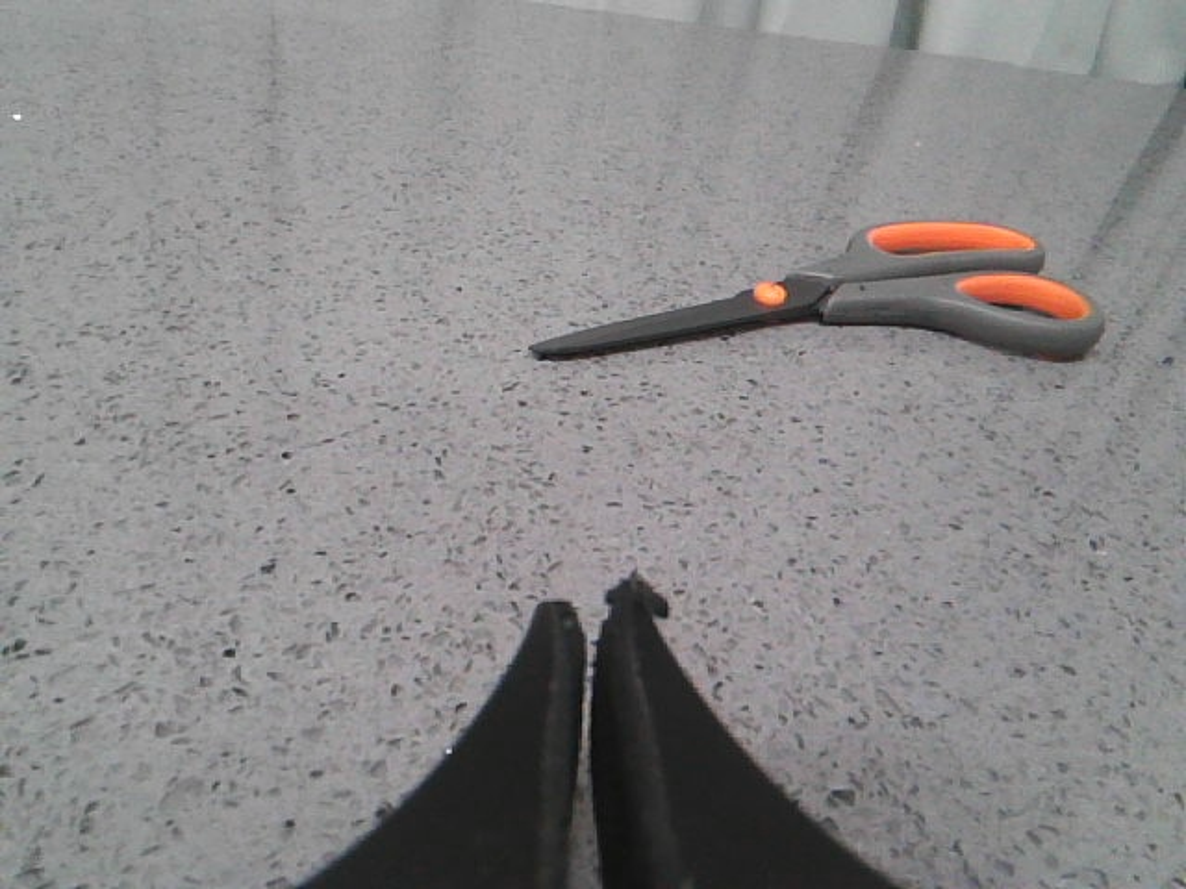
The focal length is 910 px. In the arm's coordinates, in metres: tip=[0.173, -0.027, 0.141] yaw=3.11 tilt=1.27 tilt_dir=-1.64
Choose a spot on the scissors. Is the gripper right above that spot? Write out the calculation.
Scissors: at (832, 306)
Going straight down, the gripper lands at: (551, 832)
Error right in the image ≈ 0.084 m
Error up in the image ≈ 0.174 m
Image right, in the arm's axes = (cos(yaw), sin(yaw)) = (cos(3.11), sin(3.11)) = (-1.000, 0.032)
Image up, in the arm's axes = (-sin(yaw), cos(yaw)) = (-0.032, -1.000)
Move = error right × image right + error up × image up = 0.084 × (-1.000, 0.032) + 0.174 × (-0.032, -1.000) = (-0.090, -0.171) m
Goal = tip + move = (0.173, -0.027) + (-0.090, -0.171) = (0.083, -0.198) m
Length of the move = √((-0.090)² + (-0.171)²) = 0.193 m
Lined up (within 0.02 m)? 0.193 ≥ 0.02, so no
